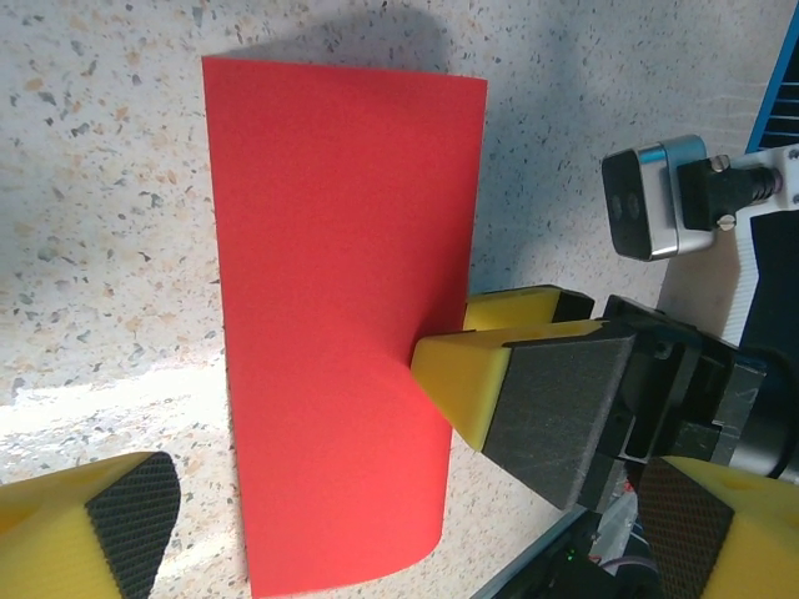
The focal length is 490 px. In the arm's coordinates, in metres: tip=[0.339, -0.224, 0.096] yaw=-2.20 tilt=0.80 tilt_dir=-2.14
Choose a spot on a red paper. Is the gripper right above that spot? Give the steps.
Red paper: pixel (345, 167)
Spot straight below the gripper: (206, 329)
Error right in the image ≈ 0.046 m
Error up in the image ≈ 0.044 m
Image right, in the arm's axes = (cos(yaw), sin(yaw)) = (cos(-2.20), sin(-2.20)) = (-0.589, -0.808)
Image up, in the arm's axes = (-sin(yaw), cos(yaw)) = (0.808, -0.589)
Move = error right × image right + error up × image up = 0.046 × (-0.589, -0.808) + 0.044 × (0.808, -0.589) = (0.008, -0.063) m
Goal = tip + move = (0.339, -0.224) + (0.008, -0.063) = (0.347, -0.287) m
Distance to move = √(0.008² + (-0.063)²) = 0.064 m
Lined up (within 0.02 m)? 0.064 ≥ 0.02, so no
